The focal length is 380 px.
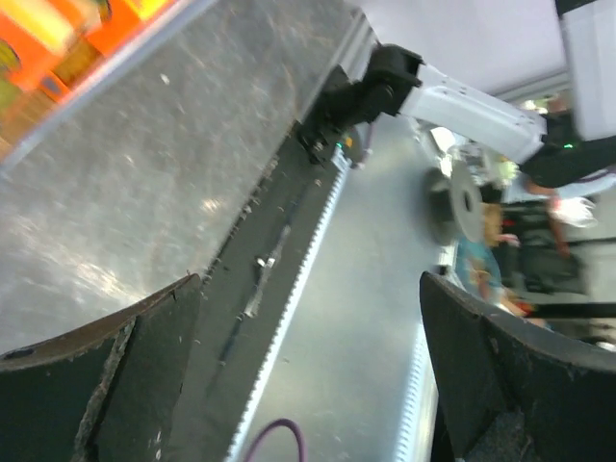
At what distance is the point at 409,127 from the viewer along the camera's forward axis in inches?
33.96

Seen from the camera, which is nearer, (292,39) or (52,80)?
(52,80)

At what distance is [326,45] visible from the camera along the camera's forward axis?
2.077 ft

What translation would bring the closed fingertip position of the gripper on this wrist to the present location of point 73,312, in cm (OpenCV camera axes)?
(-18.1, 4.2, 13.7)

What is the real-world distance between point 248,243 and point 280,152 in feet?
0.46

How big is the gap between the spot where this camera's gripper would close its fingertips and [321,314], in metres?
0.38

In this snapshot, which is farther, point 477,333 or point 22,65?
point 22,65

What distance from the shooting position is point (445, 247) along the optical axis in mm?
927

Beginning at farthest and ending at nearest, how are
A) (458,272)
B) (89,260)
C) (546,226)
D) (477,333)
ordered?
(546,226) → (458,272) → (89,260) → (477,333)

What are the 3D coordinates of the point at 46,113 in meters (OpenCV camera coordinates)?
(-0.200, -0.089, 0.280)

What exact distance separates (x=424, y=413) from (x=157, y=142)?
0.67 meters

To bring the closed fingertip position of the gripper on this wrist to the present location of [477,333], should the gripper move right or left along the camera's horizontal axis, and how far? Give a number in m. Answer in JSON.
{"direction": "right", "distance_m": 0.044}

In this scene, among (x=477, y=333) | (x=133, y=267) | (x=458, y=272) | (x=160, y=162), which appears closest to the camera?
(x=477, y=333)

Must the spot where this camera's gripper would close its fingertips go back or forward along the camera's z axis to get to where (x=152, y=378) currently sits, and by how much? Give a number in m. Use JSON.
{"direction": "back", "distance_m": 0.046}

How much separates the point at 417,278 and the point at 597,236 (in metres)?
3.84

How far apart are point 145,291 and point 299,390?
234 millimetres

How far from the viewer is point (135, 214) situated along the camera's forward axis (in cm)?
33.5

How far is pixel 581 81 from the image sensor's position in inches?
17.02

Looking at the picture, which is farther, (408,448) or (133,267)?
(408,448)

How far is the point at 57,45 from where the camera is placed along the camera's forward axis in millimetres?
185

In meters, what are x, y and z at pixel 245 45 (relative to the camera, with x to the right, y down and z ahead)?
(-0.087, -0.237, 0.477)

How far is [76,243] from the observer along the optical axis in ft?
0.96

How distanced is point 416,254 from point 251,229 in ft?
1.50

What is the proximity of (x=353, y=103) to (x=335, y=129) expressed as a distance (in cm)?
5.6

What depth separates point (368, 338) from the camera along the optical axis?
600 millimetres

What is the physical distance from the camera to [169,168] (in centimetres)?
36.8

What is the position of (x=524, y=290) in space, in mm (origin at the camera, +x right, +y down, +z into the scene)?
(1910, 530, 3407)
